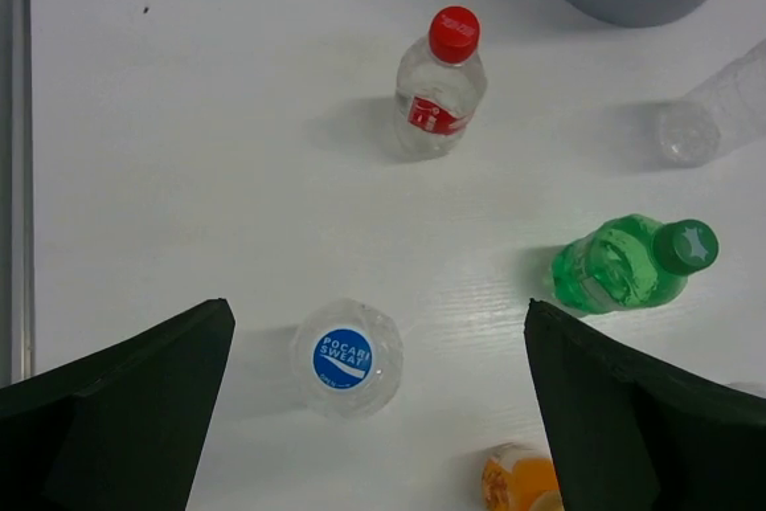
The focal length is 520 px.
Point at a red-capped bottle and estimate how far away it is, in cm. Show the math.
Pixel: (439, 93)
Edges: (397, 82), (486, 82)
Span in the image = 486 - 397 = 89 px
Actual span ≈ 6.0 cm
Depth = focal length * actual span / span in the image = 520 * 6.0 / 89 = 35.1 cm
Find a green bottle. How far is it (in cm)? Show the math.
Pixel: (637, 262)
Edges: (629, 216), (641, 307)
Span in the image = sqrt((641 - 629)^2 + (307 - 216)^2) = 92 px
Actual span ≈ 5.9 cm
Depth = focal length * actual span / span in the image = 520 * 5.9 / 92 = 33.3 cm
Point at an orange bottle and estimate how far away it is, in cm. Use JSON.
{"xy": [521, 498], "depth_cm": 33.2}
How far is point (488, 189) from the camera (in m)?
0.45
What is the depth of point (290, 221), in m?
0.44
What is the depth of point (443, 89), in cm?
34.2
